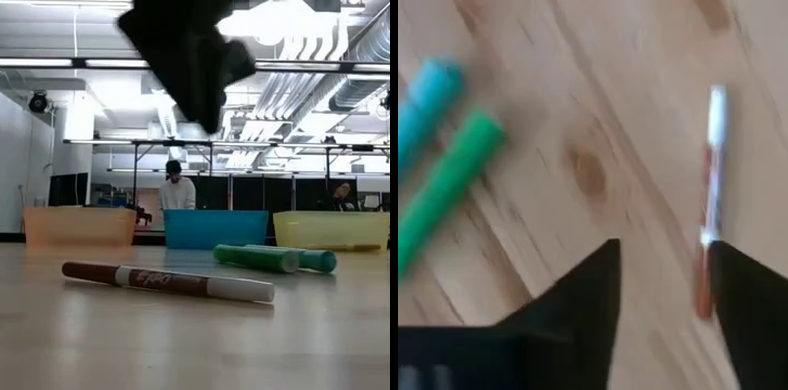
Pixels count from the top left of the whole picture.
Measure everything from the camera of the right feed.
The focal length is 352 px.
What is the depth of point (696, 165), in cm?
20.9
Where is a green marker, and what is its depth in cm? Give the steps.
Position in the image: (431, 202)
Endpoints: (414, 196), (446, 218)
Apparent size = √((446 - 414)² + (218 - 196)²) = 39 px
Actual size ≈ 2.2 cm
Depth = focal length · actual size / apparent size = 352 · 2.2 / 39 = 19.9 cm
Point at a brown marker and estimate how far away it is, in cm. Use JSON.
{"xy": [709, 195], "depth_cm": 21.1}
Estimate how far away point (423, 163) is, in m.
0.199
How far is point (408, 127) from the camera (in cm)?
19.3
